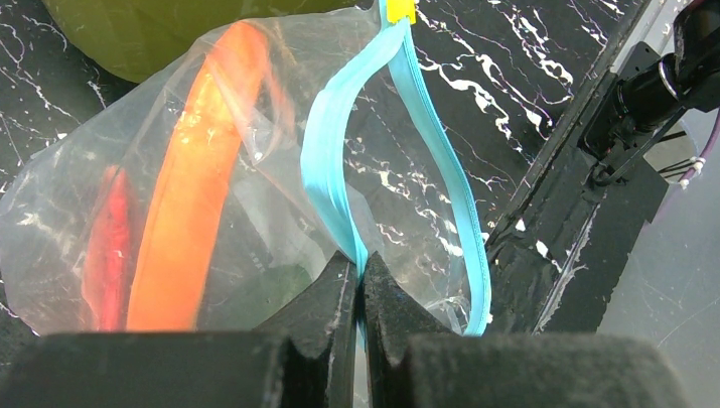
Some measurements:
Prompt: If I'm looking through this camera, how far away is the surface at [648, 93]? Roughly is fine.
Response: About 45 centimeters from the camera.

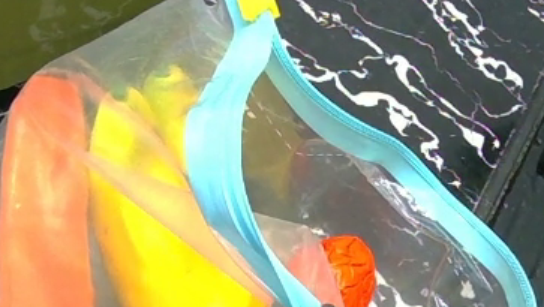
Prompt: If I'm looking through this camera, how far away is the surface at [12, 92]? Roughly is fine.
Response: About 38 centimeters from the camera.

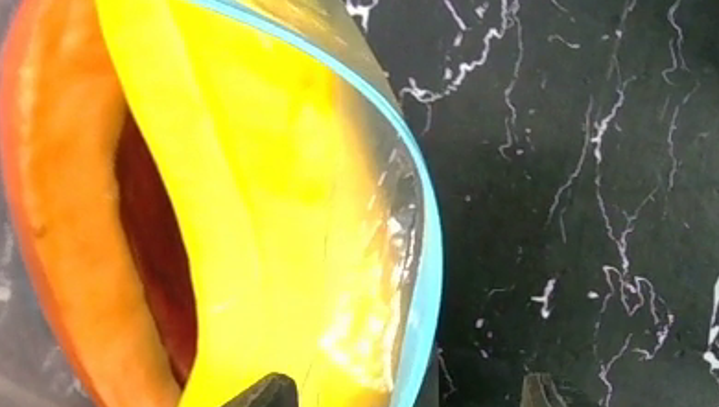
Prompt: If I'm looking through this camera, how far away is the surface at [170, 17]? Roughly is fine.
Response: About 20 centimeters from the camera.

